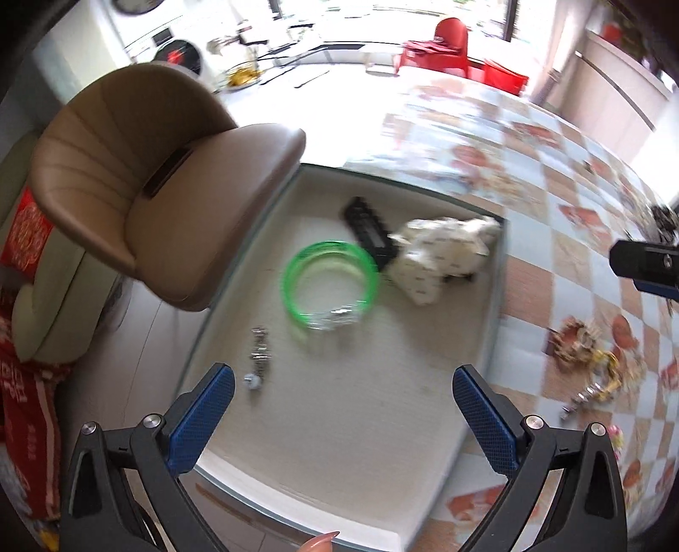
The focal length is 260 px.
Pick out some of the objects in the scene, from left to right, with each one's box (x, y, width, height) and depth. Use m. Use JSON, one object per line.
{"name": "white tray", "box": [180, 165, 326, 387], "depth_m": 0.180}
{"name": "silver charm", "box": [244, 327, 27, 63], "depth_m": 0.204}
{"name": "green bracelet", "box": [281, 241, 98, 89], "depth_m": 0.224}
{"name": "black plastic hair clip", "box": [342, 196, 56, 76], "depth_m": 0.226}
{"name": "crumpled white cloth", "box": [386, 217, 114, 88], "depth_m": 0.181}

